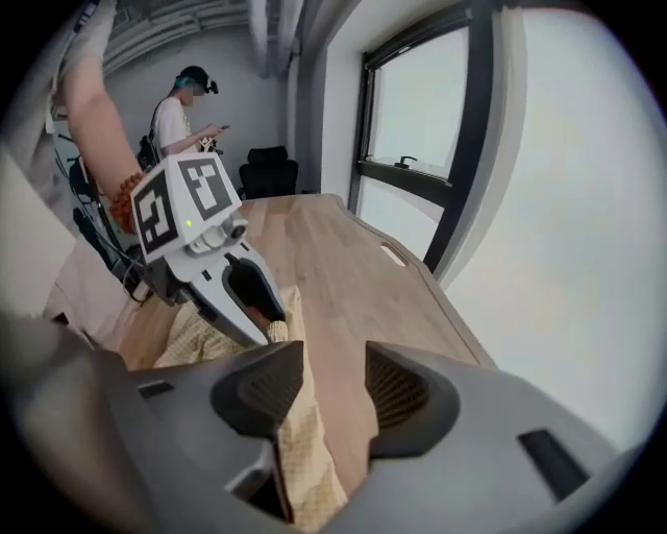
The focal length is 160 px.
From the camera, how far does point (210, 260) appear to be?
125mm

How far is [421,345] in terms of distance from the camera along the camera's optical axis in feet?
0.714

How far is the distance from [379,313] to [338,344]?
9.6cm

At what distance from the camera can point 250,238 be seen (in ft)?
1.517

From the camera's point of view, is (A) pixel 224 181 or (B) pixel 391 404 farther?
(A) pixel 224 181

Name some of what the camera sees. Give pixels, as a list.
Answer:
- person [180, 116]

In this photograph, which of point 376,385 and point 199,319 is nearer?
point 376,385

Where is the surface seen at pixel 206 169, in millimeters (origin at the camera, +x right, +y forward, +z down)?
(-117, 109, -88)

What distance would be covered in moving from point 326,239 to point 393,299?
269mm

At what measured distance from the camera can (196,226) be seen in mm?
100

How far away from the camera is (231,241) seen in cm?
15.3

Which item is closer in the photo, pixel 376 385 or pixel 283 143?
pixel 376 385

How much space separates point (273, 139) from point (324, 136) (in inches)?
39.67

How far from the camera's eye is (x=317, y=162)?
1163 mm

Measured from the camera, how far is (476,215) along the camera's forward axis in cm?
45.4

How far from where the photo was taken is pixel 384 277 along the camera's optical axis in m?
0.345

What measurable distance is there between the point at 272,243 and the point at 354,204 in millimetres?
1054

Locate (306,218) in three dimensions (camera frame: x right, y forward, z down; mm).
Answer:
(-104, 602, -180)
